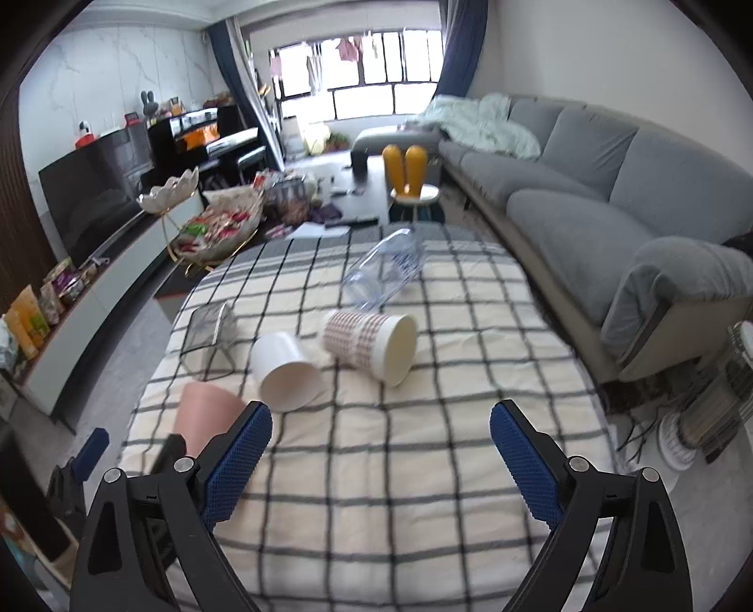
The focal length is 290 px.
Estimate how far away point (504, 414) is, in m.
0.10
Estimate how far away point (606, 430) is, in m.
0.22
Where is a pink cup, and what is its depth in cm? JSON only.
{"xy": [207, 408], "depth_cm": 21.0}
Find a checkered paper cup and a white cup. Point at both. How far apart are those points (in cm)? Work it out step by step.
Checkered paper cup: at (377, 345), depth ≈ 26.3 cm
White cup: at (288, 381), depth ≈ 26.0 cm
Offset across the image ≈ 9.1 cm
Depth offset = 26.3 − 26.0 = 0.3 cm
Distance = √(offset across the image² + depth offset²) = √(9.1² + 0.3²) = 9.1 cm
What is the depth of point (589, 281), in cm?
58.5
